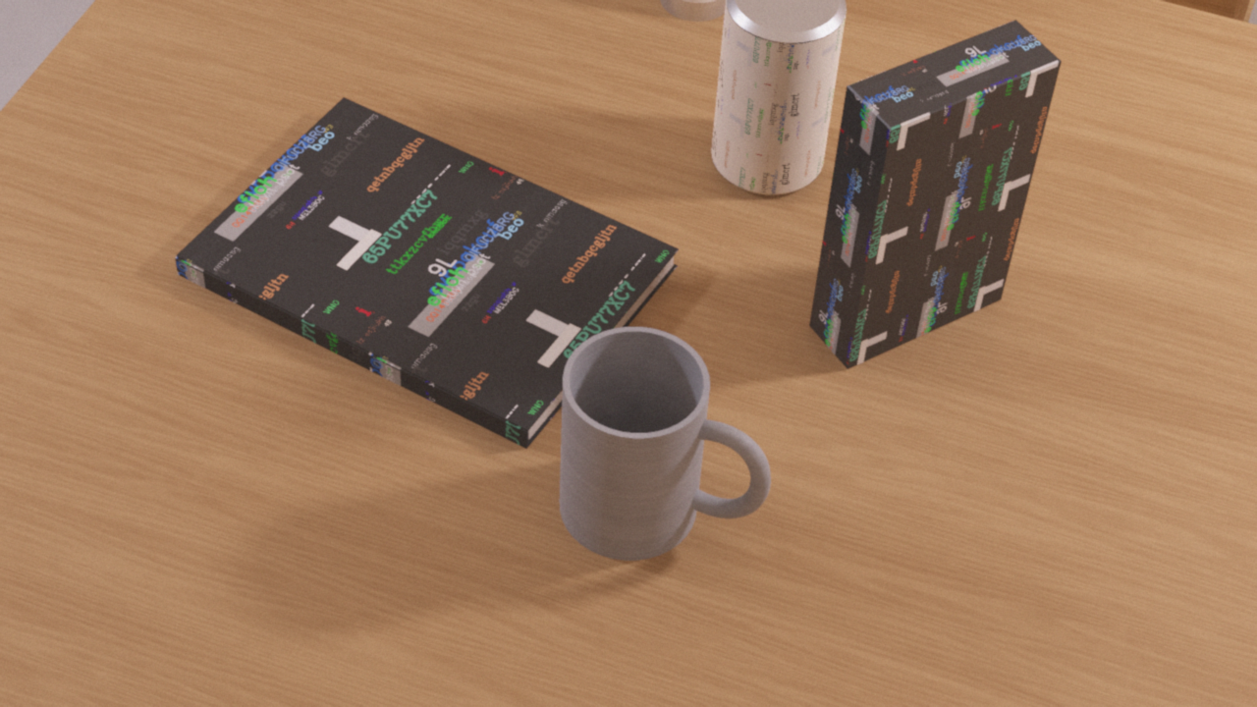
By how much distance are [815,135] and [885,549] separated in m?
0.262

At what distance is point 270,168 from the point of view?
3.963 ft

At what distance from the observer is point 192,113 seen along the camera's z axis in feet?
4.123

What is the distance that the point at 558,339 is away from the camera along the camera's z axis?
3.708ft

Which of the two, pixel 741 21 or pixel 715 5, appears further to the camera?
pixel 715 5

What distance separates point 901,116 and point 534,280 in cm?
24.1

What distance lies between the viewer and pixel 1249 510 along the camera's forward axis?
1.091 m

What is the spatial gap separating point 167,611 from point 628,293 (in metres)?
0.303

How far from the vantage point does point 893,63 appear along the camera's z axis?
4.308ft

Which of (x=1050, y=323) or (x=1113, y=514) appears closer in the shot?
(x=1113, y=514)

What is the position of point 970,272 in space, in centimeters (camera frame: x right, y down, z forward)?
(18.5, -4.4, 114.3)

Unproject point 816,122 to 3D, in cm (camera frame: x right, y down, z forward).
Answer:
(10.6, -13.0, 119.4)

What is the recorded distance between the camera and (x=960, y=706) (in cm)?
100.5

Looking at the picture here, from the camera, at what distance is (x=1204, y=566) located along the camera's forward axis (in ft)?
3.497

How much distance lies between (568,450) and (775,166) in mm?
268

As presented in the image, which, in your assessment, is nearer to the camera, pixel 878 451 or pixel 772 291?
pixel 878 451

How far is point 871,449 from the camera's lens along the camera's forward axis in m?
1.107
